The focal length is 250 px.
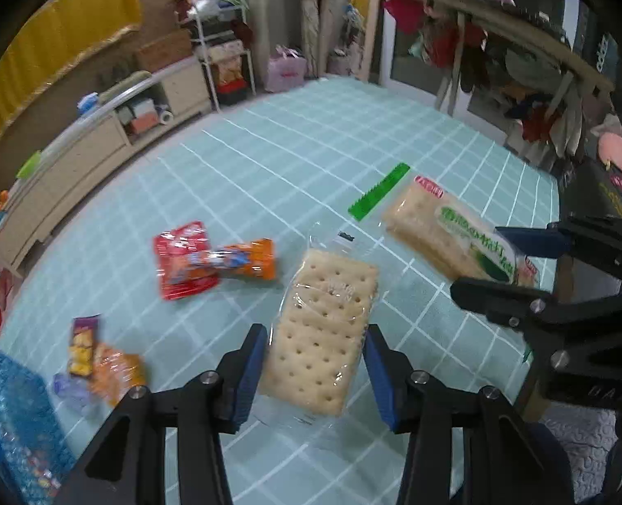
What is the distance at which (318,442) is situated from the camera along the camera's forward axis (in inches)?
5.86

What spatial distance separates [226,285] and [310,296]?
0.14m

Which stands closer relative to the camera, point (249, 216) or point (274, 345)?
point (274, 345)

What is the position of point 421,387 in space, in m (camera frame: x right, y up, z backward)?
(0.034, -0.042, -0.065)

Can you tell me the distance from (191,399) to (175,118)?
5.294 ft

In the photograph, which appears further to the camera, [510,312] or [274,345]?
[274,345]

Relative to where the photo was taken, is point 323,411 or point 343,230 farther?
point 343,230

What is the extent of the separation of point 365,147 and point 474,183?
0.17 metres

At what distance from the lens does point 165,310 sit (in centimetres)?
21.2

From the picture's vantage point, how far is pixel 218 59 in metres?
1.07

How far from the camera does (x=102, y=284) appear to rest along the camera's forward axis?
229 millimetres

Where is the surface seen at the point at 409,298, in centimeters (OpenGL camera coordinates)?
(8.7, -4.0, -20.9)

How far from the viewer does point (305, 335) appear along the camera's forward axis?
105 mm

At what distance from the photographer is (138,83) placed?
2.865 ft

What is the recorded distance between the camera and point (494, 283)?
8.3cm

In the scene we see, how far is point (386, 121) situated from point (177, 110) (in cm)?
135.7

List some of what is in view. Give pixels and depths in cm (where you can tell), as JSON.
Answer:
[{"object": "blue basket", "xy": [10, 431]}, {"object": "teal checked table", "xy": [268, 161], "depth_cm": 32.2}, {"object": "clear-wrapped cracker pack", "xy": [323, 333]}]

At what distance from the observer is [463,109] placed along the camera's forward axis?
119.9 centimetres
